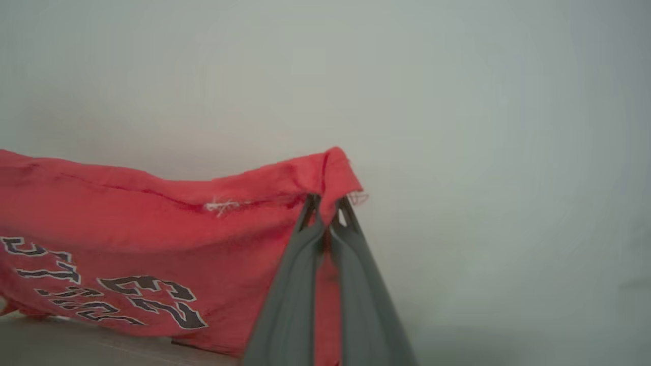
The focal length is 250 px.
**Less than 10 cm from the camera: is that where the surface at (141, 70) is? (yes/no)**
no

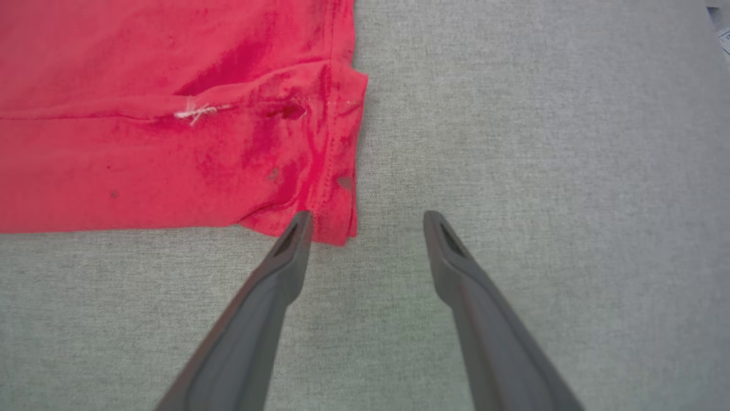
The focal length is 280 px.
**Less than 30 cm from the camera: is that where the surface at (209, 136) is? (yes/no)**
yes

